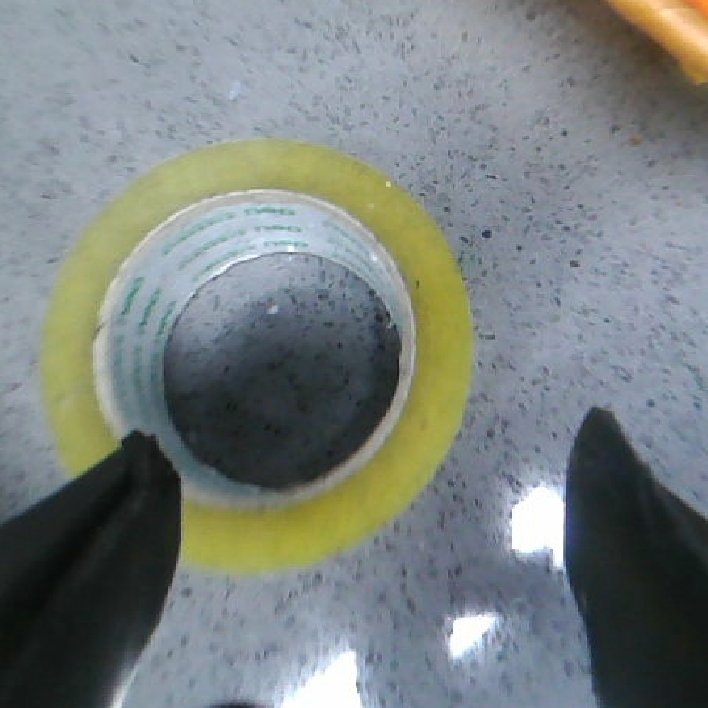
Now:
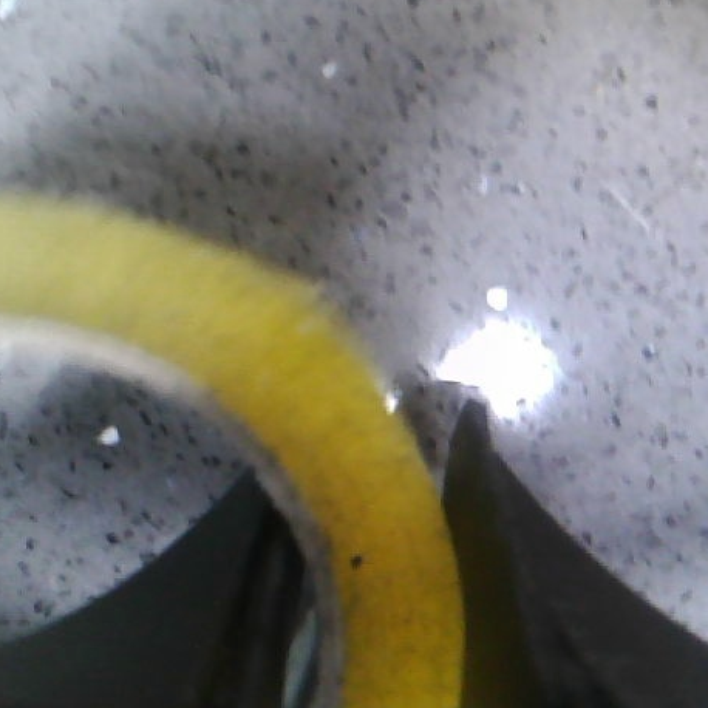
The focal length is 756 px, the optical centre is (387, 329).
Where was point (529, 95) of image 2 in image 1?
[500, 131]
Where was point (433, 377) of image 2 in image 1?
hidden
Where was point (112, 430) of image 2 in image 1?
[273, 306]
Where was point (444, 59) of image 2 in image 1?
[454, 114]
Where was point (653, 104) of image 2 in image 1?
[565, 134]
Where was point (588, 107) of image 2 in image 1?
[530, 136]
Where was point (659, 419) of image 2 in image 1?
[581, 299]
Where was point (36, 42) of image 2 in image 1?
[243, 111]
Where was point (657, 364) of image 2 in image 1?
[578, 268]
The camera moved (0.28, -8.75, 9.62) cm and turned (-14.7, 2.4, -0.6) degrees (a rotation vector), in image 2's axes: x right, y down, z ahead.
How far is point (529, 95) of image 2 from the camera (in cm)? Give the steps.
Same point in image 1: (500, 131)
Lens distortion: small
With the camera's turn undone = (500, 131) rotated by (14.7, -2.4, 0.6) degrees = (482, -93)
Disparity in y = -93 − 95 = -188 px
Pixels from centre = -93 − 329 = -422 px
Depth = (focal length × move down − pixels from centre × move ahead) ÷ disparity = (756 × (-8.75) − (-422) × 9.62) ÷ (-188) = (-6615 − (-4059.64)) ÷ (-188) = -2555.36 ÷ (-188) = 13.6 cm
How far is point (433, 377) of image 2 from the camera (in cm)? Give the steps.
Same point in image 1: hidden, so can't triangulate
Depth ≈ 13.8 cm
